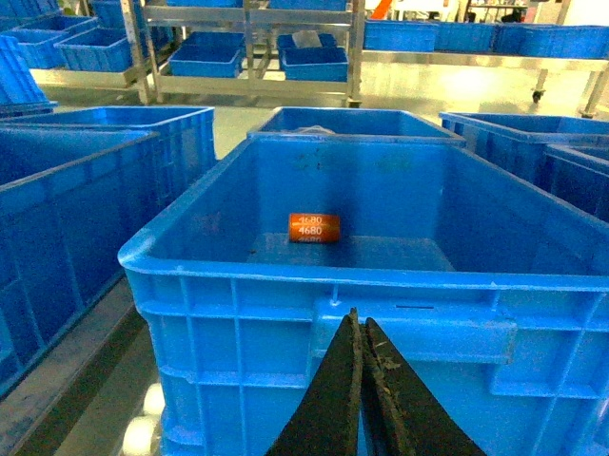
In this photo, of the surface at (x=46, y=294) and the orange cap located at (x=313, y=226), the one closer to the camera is the surface at (x=46, y=294).
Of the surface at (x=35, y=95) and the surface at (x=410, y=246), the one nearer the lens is the surface at (x=410, y=246).
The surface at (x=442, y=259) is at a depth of 56.7 centimeters.
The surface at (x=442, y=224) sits 59.4 centimeters from the camera.
